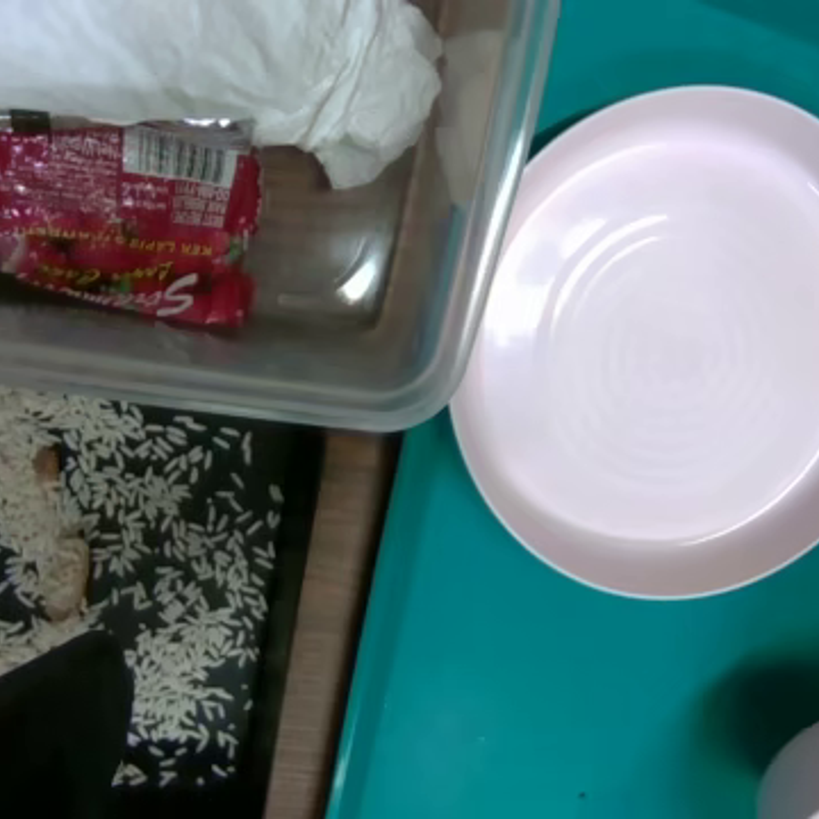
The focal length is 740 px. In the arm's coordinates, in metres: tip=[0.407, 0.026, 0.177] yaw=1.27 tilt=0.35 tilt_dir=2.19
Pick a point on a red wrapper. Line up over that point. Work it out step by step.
Red wrapper: pixel (108, 212)
Where the gripper would land: (376, 418)
Error right in the image: about -0.082 m
Error up in the image: about 0.069 m
Image right, in the arm's axes = (cos(yaw), sin(yaw)) = (cos(1.27), sin(1.27)) = (0.296, 0.955)
Image up, in the arm's axes = (-sin(yaw), cos(yaw)) = (-0.955, 0.296)
Move = error right * image right + error up * image up = -0.082 * (0.296, 0.955) + 0.069 * (-0.955, 0.296) = (-0.090, -0.058) m
New position = tip + move = (0.407, 0.026) + (-0.090, -0.058) = (0.317, -0.032) m
Length of the move = sqrt((-0.090)^2 + (-0.058)^2) = 0.107 m
Lined up before moving (within 0.02 m)? 0.107 >= 0.02, so no
